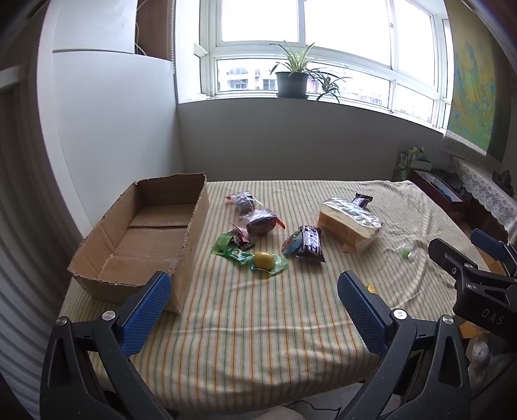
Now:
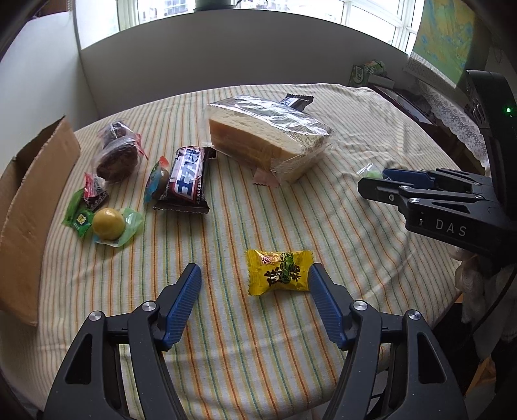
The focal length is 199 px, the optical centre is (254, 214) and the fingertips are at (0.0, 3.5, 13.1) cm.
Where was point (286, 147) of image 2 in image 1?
[362, 233]
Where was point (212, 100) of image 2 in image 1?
[307, 191]
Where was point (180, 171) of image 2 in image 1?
[308, 239]
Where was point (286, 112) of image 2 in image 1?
[361, 213]
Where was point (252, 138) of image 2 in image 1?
[345, 227]
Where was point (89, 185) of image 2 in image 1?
[242, 234]
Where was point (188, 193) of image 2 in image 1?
[315, 252]
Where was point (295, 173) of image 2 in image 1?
[364, 248]
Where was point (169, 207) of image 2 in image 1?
[304, 257]
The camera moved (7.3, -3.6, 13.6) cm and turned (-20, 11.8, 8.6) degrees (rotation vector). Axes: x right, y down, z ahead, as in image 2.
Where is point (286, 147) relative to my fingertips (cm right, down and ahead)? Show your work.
In image 1: (362, 233)
Lens distortion: too large to triangulate
Depth ≈ 14.2 cm
Right of the camera ≈ 2.4 cm
Down from the camera ≈ -5.0 cm
From the fingertips = (right, down, depth) − fingertips = (2.4, -5.0, 14.2) − (0.0, 3.5, 13.1) = (2.4, -8.5, 1.1) cm
Would closing now pinch that exact spot? no
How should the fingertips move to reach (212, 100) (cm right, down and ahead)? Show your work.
In image 1: (307, 191)
Lens distortion: too large to triangulate
Depth ≈ 25.1 cm
Right of the camera ≈ -6.2 cm
Down from the camera ≈ -16.6 cm
From the fingertips = (right, down, depth) − fingertips = (-6.2, -16.6, 25.1) − (0.0, 3.5, 13.1) = (-6.2, -20.1, 12.0) cm
Would closing now pinch that exact spot? no
